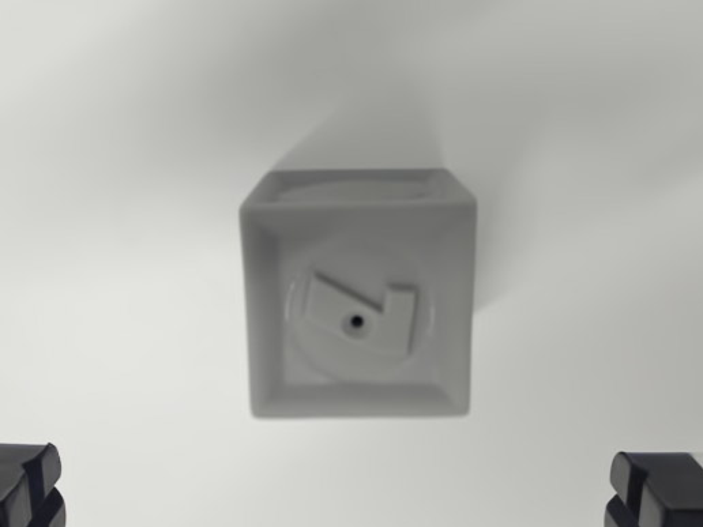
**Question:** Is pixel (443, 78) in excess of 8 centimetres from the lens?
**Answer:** Yes

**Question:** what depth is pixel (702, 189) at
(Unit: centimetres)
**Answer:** 20.5 centimetres

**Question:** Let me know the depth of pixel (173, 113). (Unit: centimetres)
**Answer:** 20.1 centimetres

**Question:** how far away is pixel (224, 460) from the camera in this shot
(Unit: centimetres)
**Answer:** 23.3 centimetres

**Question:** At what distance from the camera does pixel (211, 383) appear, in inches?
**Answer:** 8.9 inches

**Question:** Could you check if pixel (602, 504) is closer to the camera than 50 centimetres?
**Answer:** Yes

